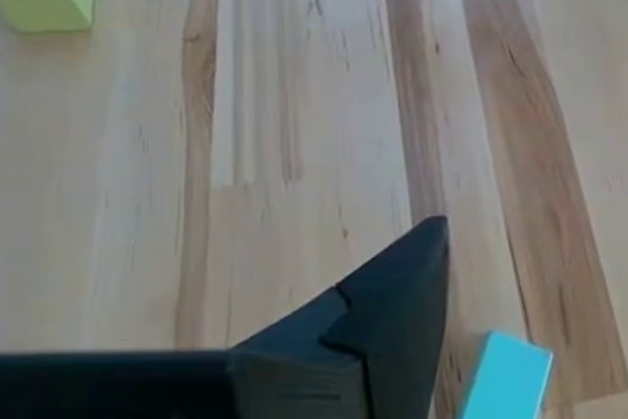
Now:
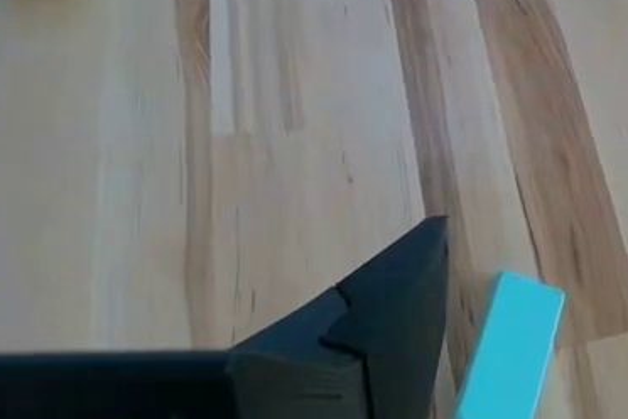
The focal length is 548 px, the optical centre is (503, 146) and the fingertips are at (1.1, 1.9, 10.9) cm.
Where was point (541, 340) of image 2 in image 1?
[530, 395]
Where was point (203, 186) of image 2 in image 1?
[199, 236]
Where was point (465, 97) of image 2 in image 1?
[460, 154]
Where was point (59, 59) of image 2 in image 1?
[65, 104]
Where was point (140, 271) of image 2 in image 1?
[131, 319]
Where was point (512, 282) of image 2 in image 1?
[501, 342]
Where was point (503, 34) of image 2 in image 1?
[500, 94]
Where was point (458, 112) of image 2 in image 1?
[453, 168]
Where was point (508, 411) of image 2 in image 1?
out of view
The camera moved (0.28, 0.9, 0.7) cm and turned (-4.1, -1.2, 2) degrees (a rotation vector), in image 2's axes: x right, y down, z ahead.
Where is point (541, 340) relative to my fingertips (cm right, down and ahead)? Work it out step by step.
In image 1: (530, 395)
Lens distortion: small
Without the rotation = (530, 395) rotated by (4.1, 1.2, -2) degrees = (548, 348)
Shift in y = 348 - 340 = 8 px, too small to triangulate
Depth ≈ 21.8 cm
Right of the camera = (x - centre x) * depth / focal length = (541 - 503) * 21.8 / 548 = 1.5 cm
Down from the camera = (y - centre y) * depth / focal length = (340 - 146) * 21.8 / 548 = 7.7 cm
From the fingertips = (right, down, depth) - fingertips = (1.5, 7.7, 21.8) - (1.1, 1.9, 10.9) = (0.4, 5.8, 10.9) cm
Between the fingers? no
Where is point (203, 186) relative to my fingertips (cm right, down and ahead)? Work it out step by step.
In image 1: (199, 236)
Lens distortion: small
Without the rotation = (199, 236) rotated by (4.1, 1.2, -2) degrees = (219, 205)
Shift in y = 205 - 186 = 19 px
Pixels from centre = 205 - 146 = 59 px
Depth = (focal length * move down - pixels from centre * move ahead) / shift = (548 * 0.9 - 59 * 0.7) / 19 = (493.2 - 41.3) / 19 = 451.9 / 19 = 23.8 cm
Right of the camera ≈ -13.2 cm
Down from the camera ≈ 1.8 cm
From the fingertips = (right, down, depth) - fingertips = (-13.2, 1.8, 23.8) - (1.1, 1.9, 10.9) = (-14.3, -0.1, 12.9) cm
Between the fingers? no
